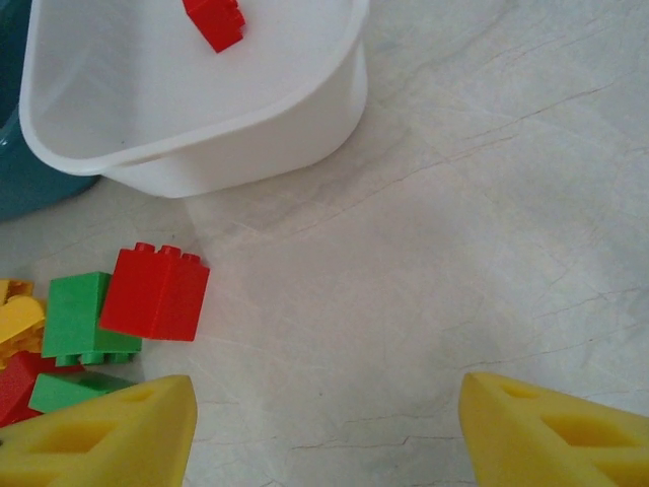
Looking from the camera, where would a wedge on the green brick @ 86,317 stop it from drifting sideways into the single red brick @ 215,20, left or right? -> right
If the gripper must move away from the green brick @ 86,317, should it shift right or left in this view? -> right
